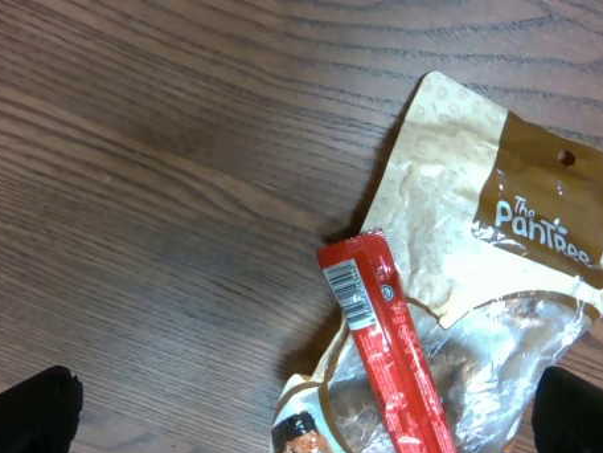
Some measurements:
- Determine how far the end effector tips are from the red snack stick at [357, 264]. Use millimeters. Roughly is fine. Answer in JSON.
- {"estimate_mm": 112}
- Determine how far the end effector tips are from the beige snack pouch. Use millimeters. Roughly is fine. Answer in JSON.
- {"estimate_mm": 150}
